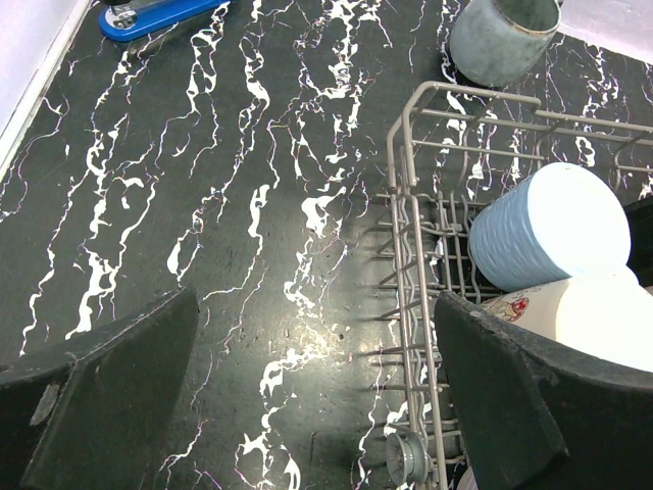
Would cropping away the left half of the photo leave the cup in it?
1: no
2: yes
2

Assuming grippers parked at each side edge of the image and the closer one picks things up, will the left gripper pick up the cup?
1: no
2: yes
1

